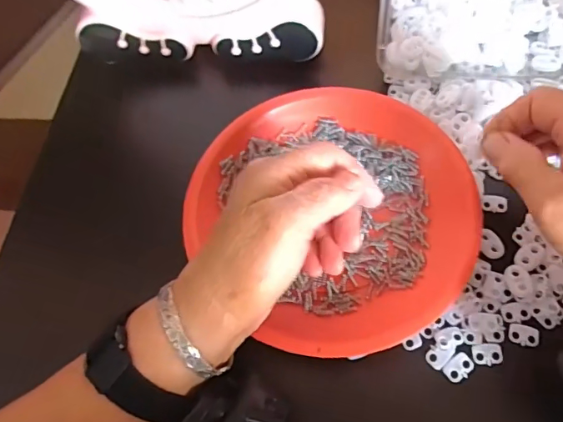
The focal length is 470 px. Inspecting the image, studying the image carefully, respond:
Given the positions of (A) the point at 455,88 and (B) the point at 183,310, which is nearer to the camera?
(B) the point at 183,310

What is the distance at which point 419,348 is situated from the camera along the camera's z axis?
295 mm

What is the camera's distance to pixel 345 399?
13.93 inches

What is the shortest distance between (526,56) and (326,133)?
0.177 m

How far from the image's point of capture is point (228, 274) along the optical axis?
22.3 cm

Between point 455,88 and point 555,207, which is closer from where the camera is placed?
point 555,207

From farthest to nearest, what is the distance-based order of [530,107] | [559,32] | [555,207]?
[559,32]
[530,107]
[555,207]

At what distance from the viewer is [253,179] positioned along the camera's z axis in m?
0.240

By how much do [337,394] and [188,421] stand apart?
0.500 feet

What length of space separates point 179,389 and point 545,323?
228 mm

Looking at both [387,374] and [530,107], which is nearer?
[530,107]

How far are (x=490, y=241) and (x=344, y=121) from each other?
0.140 m

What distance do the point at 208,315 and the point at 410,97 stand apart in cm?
24.0

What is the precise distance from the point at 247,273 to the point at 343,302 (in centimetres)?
11.0

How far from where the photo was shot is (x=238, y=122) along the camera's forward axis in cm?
35.4

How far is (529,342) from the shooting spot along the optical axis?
0.940 feet

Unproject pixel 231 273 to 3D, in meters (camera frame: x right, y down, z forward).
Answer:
(-0.022, 0.029, 0.222)

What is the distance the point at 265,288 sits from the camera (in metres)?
0.225

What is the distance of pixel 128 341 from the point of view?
235 mm

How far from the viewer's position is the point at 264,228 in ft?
0.717

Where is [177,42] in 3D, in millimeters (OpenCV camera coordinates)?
(-83, -138, 395)

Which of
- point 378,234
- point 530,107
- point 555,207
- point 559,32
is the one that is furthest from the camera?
point 559,32

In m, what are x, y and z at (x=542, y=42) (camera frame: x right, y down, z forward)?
(0.215, -0.139, 0.368)
